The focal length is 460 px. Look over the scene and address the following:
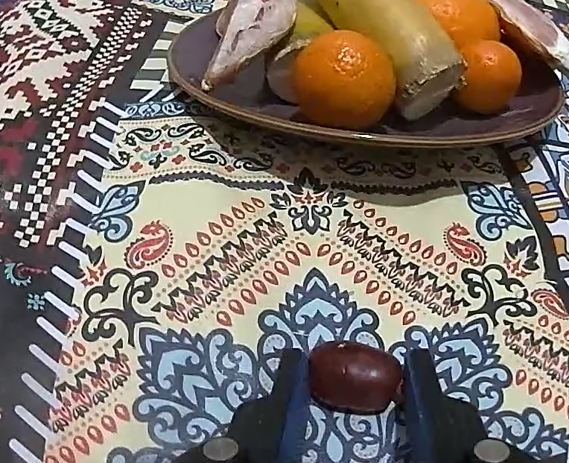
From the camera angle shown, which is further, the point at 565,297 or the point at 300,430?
the point at 565,297

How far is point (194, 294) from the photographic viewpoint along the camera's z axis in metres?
0.137

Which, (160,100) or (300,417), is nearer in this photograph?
(300,417)

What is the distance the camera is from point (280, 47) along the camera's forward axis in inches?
6.71

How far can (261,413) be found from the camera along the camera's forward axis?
93 mm

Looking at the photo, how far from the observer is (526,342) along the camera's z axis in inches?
5.02

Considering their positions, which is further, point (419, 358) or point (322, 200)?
point (322, 200)

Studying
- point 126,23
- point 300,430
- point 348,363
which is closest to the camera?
point 300,430

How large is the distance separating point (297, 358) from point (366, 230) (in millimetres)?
59

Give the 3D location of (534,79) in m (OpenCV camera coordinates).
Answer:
(0.123, -0.079, 0.197)

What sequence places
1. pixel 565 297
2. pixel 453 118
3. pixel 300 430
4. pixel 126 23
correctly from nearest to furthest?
pixel 300 430 < pixel 565 297 < pixel 453 118 < pixel 126 23

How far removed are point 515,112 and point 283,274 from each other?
126 mm

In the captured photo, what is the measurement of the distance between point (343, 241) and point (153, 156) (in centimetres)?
7.9

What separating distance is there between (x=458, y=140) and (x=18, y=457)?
166 mm

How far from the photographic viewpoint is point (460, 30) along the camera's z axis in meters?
0.183

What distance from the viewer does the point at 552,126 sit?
0.191 metres

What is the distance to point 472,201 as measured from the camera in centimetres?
16.4

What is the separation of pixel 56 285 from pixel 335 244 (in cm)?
9.5

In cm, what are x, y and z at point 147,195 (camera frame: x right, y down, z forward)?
(-4.9, -1.3, 15.7)

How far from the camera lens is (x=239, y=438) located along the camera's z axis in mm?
86

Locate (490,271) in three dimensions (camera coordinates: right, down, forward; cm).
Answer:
(7.2, 1.4, 14.8)

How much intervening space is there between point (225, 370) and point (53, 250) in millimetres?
73

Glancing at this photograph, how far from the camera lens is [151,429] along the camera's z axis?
11.2 centimetres
